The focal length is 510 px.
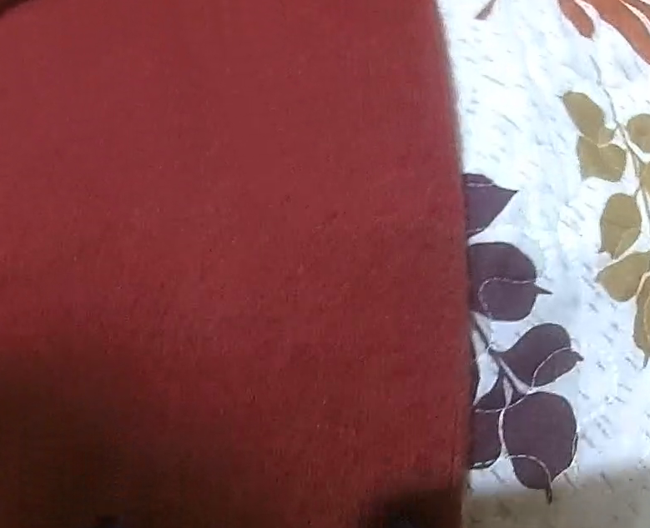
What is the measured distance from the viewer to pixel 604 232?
0.435 feet

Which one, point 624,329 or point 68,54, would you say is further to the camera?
point 68,54

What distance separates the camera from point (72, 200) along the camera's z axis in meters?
0.153

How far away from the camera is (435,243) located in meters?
0.131

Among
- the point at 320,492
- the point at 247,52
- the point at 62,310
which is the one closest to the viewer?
the point at 320,492

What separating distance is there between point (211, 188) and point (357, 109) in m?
0.050

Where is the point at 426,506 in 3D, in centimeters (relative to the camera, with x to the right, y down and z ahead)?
(2.4, 5.2, 10.3)

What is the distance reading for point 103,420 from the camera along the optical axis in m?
0.118

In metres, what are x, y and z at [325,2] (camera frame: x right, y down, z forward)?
(0.003, -0.099, 0.175)

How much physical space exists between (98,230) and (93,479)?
0.245 ft

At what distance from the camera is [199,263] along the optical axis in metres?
0.136

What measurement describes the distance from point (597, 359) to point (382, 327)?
0.187ft

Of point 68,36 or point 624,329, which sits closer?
point 624,329

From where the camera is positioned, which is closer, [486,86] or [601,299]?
[601,299]

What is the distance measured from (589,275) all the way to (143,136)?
0.466ft

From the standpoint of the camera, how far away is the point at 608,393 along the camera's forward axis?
112 millimetres

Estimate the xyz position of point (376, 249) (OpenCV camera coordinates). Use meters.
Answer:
(0.013, -0.004, 0.132)

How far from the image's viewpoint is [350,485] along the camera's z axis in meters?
0.106

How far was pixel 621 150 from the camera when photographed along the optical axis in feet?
0.480

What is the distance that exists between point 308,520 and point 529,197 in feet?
0.347

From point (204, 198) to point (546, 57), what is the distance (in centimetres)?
13.3

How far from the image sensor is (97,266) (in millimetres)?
140

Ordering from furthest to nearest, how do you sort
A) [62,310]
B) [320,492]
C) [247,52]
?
[247,52]
[62,310]
[320,492]
